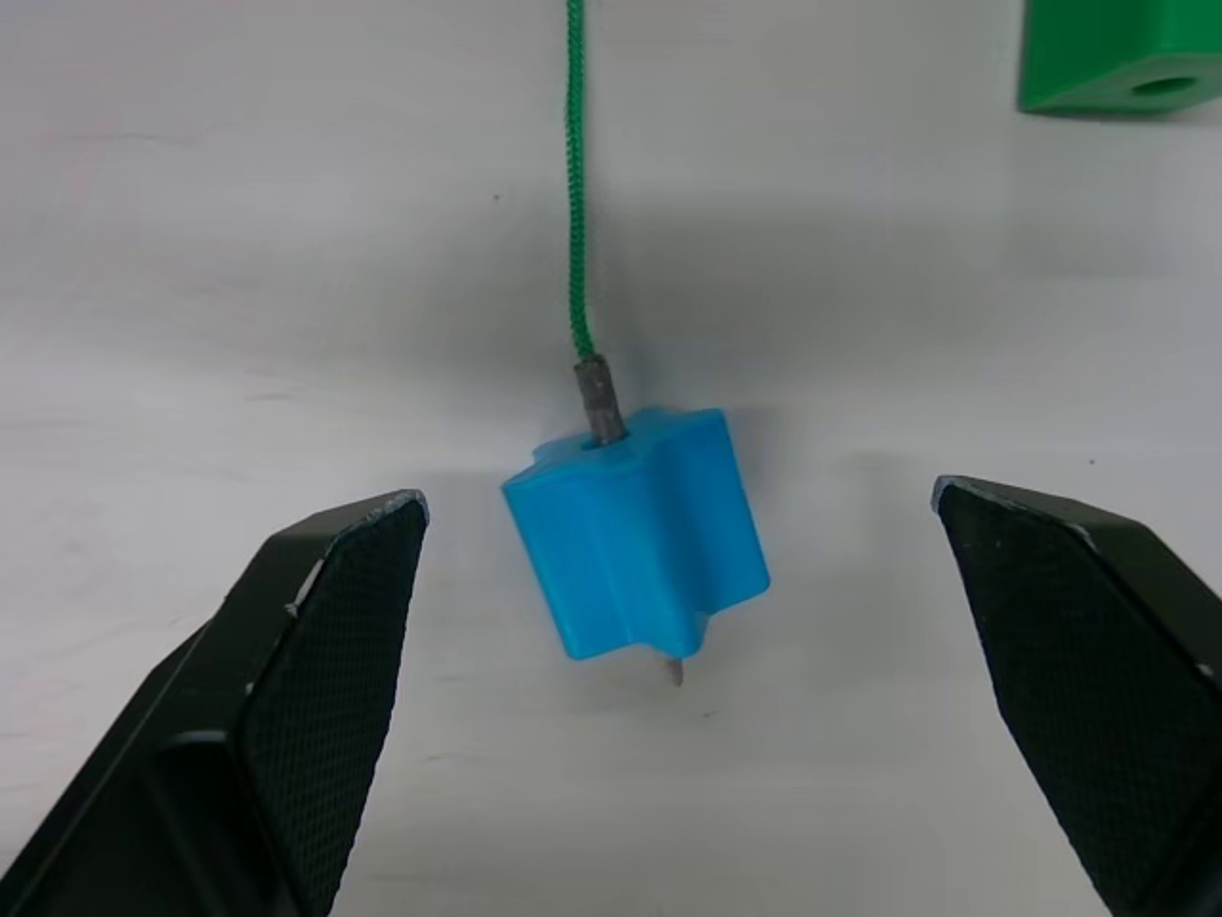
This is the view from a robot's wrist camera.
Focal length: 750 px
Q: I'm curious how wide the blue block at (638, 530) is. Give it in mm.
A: Roughly 31 mm
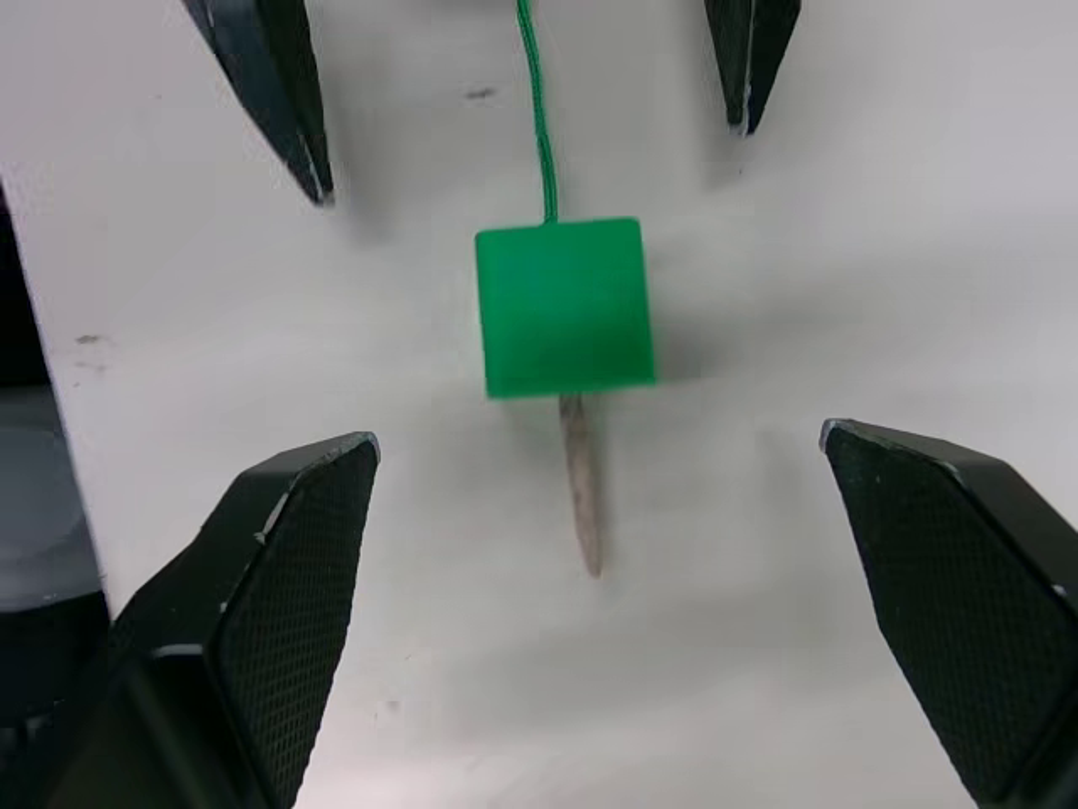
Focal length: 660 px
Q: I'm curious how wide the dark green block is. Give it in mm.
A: Roughly 27 mm
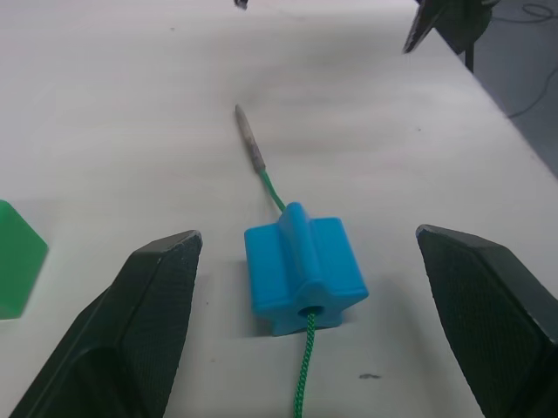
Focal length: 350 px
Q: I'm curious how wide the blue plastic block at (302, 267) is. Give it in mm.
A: Roughly 31 mm
